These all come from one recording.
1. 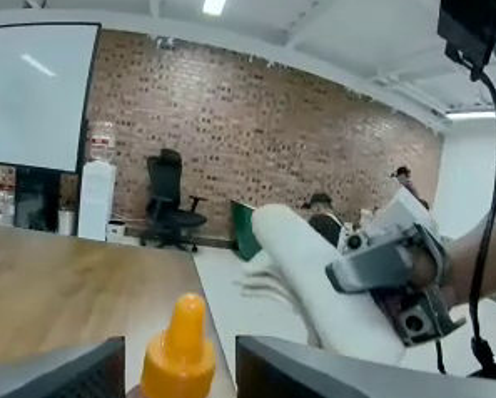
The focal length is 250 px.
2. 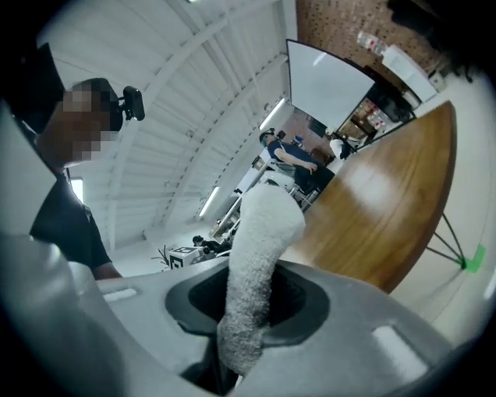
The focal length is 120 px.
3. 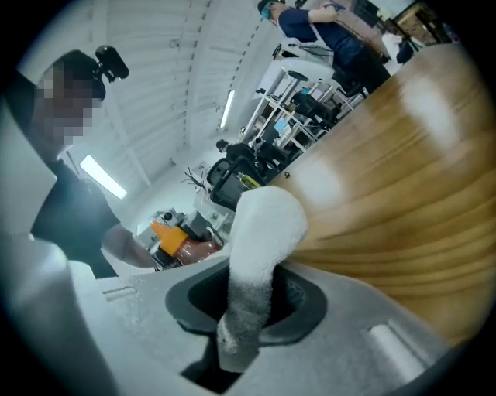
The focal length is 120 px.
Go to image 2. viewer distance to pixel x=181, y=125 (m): 1.77
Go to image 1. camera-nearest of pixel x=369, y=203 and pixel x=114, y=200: pixel x=114, y=200
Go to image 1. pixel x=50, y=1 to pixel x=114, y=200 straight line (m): 2.96
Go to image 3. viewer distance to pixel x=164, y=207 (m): 2.44
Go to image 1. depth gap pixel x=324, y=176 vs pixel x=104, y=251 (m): 3.22
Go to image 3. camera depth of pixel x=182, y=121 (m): 2.30
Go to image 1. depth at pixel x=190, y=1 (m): 2.68
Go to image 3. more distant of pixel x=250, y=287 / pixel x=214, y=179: pixel x=214, y=179
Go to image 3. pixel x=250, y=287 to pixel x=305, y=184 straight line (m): 0.29
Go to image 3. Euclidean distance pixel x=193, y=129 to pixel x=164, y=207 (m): 2.23
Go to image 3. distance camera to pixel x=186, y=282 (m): 0.06
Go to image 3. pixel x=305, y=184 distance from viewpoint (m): 0.29
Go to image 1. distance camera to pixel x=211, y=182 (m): 3.22
